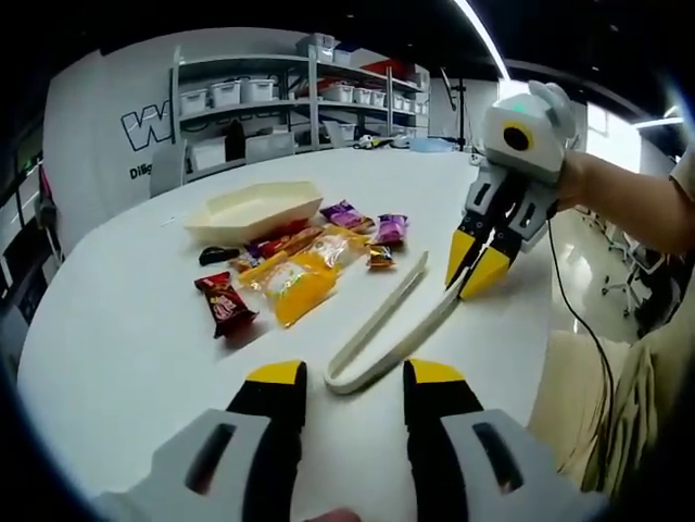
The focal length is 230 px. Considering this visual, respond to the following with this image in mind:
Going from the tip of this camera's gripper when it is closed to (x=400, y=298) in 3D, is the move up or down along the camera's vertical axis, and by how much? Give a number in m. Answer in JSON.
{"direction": "up", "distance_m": 0.021}

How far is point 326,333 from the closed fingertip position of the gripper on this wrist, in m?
0.028

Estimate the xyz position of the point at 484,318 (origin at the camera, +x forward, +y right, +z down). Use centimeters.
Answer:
(15.0, 10.1, 4.3)

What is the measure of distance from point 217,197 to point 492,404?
0.450 m

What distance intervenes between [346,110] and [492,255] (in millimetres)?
3540

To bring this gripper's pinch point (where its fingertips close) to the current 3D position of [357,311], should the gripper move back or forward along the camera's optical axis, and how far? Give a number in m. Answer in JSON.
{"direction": "forward", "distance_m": 0.040}

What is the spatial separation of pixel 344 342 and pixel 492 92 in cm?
596.1

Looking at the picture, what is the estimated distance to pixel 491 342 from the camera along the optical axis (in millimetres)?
130

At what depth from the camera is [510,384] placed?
0.100m

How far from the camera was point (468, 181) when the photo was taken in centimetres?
54.8

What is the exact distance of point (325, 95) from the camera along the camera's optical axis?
244.1cm

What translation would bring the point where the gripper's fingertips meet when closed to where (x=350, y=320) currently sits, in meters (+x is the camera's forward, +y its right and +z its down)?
(0.033, 0.001, -0.009)

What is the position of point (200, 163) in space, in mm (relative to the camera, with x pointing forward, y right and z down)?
(1631, -1397, -895)

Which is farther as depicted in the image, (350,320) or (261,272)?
(261,272)

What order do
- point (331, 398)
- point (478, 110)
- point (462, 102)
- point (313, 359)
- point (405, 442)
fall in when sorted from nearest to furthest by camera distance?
point (405, 442) < point (331, 398) < point (313, 359) < point (462, 102) < point (478, 110)

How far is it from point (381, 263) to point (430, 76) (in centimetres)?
587.8

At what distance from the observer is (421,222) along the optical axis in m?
0.299

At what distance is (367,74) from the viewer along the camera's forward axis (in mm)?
2476

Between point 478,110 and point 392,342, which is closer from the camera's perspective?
point 392,342

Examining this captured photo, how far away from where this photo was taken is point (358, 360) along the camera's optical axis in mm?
129

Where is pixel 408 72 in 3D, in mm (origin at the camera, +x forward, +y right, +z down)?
(3294, 1124, -3734)

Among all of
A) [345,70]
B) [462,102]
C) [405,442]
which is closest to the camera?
[405,442]

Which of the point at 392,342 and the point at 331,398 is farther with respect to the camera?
the point at 392,342

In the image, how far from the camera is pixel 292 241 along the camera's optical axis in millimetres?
231

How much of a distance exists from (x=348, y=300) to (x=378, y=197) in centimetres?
26.9

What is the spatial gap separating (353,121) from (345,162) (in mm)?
2990

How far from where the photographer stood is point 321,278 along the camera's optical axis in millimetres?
176
